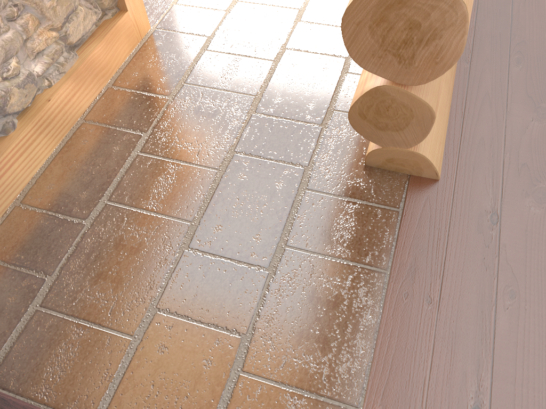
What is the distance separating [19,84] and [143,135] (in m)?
0.56

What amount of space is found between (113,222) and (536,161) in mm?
1857

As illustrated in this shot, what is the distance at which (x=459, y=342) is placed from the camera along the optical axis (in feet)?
5.34

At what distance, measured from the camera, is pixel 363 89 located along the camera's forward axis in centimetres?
184

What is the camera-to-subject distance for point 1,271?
6.20ft

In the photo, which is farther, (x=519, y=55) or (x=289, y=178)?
(x=519, y=55)

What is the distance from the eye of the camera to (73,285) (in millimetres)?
1836

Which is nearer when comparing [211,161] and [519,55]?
[211,161]

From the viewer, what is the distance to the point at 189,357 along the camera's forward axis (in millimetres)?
1645

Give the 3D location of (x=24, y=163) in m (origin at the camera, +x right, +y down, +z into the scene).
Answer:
(-1.11, -0.18, 2.12)

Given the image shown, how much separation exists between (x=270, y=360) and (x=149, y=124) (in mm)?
1326

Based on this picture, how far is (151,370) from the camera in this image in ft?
5.33

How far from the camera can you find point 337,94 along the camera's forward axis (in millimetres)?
2410

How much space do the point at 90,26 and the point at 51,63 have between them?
33 cm

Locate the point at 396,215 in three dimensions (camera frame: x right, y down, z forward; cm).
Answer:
(51, 5, 195)

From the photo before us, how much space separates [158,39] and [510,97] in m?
1.95

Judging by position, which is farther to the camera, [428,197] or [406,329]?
[428,197]

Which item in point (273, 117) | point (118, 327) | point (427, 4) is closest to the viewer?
point (427, 4)

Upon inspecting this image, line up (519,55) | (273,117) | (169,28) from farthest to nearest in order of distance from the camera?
(169,28) → (519,55) → (273,117)

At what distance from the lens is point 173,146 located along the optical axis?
2252 millimetres

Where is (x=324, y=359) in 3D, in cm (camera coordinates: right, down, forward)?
(18, 53, 161)

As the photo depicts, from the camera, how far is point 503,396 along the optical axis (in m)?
1.52

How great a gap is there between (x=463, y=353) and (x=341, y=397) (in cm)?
44
